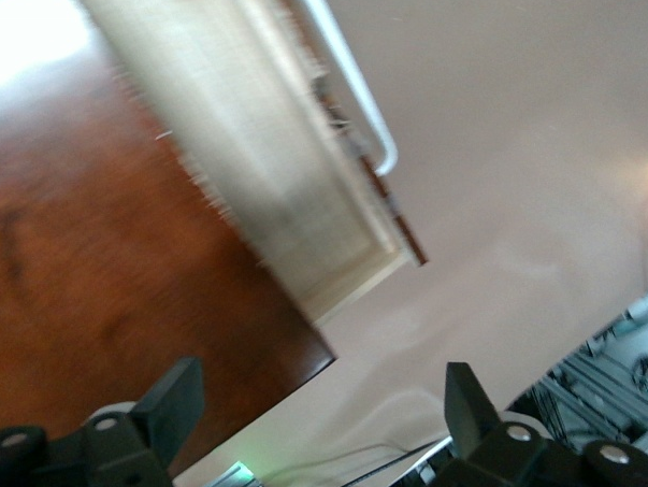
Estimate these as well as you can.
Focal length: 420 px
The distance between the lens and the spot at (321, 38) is 46.3 cm.
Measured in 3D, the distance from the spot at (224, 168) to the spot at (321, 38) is 21.2 cm.
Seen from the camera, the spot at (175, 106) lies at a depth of 33.0 cm.
